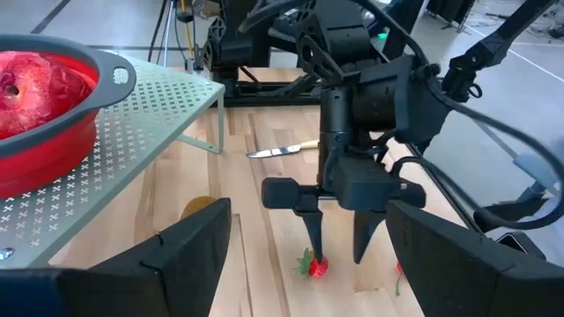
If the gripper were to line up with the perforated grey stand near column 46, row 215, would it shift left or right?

For alignment with the perforated grey stand, the direction of travel is left.

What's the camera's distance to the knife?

The camera sees the knife at a depth of 53.6 cm.

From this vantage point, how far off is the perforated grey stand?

The perforated grey stand has a depth from the camera of 24.2 cm.

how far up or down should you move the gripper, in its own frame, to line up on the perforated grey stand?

According to the wrist camera, the perforated grey stand sits relative to the claw's center line at 7.1 cm down.

